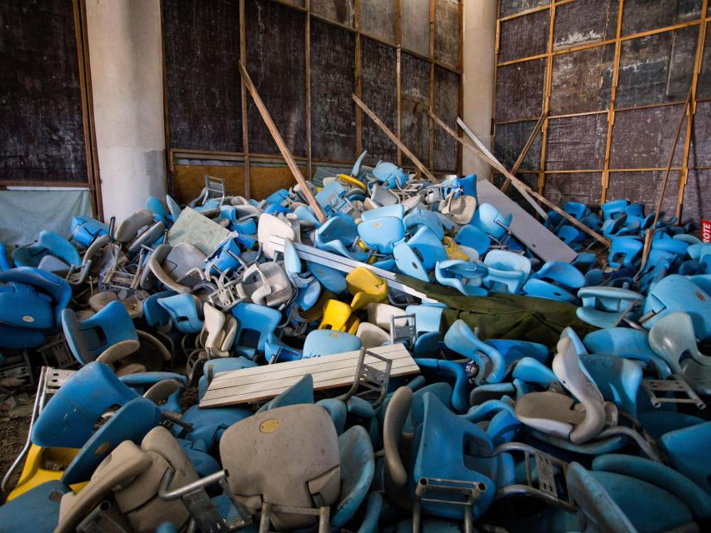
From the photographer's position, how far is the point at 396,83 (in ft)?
24.9

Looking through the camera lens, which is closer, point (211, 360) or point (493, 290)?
point (211, 360)

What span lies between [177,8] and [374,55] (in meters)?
3.39

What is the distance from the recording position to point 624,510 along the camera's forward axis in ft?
3.85

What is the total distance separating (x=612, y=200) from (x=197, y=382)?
7.57 meters

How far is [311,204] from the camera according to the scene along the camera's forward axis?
15.4 ft

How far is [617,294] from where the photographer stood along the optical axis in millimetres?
2345

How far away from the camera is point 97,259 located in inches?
145

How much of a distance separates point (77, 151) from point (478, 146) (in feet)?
22.8

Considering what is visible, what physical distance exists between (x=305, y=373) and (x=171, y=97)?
14.7 feet

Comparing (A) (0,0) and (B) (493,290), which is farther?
(A) (0,0)

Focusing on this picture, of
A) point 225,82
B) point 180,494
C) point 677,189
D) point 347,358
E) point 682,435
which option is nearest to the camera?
point 180,494

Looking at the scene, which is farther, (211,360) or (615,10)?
(615,10)

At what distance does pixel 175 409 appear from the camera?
203cm

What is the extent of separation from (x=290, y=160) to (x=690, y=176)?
650cm

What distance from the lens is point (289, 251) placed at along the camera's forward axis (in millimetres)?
3277

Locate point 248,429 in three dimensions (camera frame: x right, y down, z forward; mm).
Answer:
(-307, 472, 1176)

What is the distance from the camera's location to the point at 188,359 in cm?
305

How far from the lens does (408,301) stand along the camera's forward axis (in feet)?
10.9

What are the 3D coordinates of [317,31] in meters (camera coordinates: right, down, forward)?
(-0.61, -3.77, 6.48)

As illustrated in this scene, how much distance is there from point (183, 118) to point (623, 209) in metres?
6.81

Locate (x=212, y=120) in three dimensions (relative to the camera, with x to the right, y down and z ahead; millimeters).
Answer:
(-1942, -1988, 5532)

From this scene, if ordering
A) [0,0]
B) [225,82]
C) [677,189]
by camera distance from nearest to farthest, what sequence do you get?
[0,0], [225,82], [677,189]
